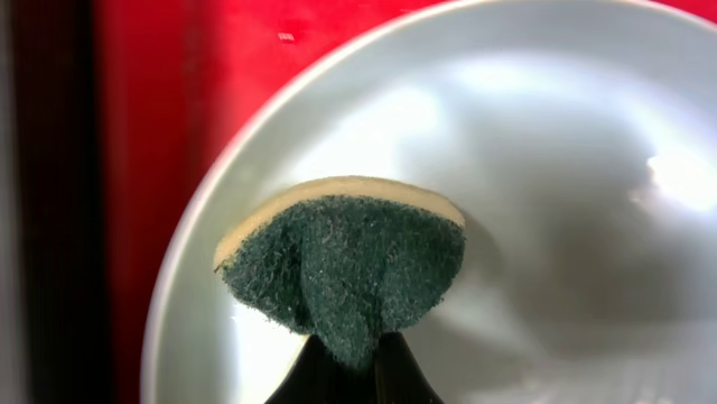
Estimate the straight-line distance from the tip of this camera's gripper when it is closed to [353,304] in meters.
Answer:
0.015

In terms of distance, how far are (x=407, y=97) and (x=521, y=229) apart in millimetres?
50

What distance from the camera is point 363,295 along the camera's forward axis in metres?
0.086

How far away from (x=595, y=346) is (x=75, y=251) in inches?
5.52

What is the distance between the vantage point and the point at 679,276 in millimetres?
109

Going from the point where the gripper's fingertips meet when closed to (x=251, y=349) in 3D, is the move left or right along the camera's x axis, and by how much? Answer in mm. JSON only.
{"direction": "left", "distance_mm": 29}

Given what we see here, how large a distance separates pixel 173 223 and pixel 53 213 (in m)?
0.030

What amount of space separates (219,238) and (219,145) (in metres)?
0.025

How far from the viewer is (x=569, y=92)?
10.1 centimetres

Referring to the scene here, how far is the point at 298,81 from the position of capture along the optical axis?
94mm

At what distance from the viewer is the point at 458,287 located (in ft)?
0.345

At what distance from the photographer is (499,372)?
0.356ft

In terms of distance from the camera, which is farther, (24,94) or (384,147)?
(384,147)

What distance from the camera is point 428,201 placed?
101 millimetres

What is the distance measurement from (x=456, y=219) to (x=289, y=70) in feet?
0.203

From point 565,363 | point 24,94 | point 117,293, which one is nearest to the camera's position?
point 24,94

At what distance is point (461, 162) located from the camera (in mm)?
103

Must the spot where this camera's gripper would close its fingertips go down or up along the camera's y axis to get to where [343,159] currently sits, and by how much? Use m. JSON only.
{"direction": "up", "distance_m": 0.046}

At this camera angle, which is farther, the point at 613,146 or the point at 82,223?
the point at 613,146

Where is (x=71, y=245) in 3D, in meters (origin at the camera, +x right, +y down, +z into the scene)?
(-0.060, 0.009, 0.075)

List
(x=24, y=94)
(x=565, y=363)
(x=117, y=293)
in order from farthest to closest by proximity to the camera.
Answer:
(x=565, y=363) → (x=117, y=293) → (x=24, y=94)

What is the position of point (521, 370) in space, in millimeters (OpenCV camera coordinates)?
(49, 51, 109)

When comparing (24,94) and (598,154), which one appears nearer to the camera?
(24,94)

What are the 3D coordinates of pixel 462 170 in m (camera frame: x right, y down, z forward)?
(0.029, -0.009, 0.103)

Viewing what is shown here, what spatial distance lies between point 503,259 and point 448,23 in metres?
0.067

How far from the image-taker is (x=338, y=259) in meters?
0.086

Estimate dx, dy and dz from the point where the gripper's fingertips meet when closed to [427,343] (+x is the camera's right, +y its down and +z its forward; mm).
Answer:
(21, 7, 11)
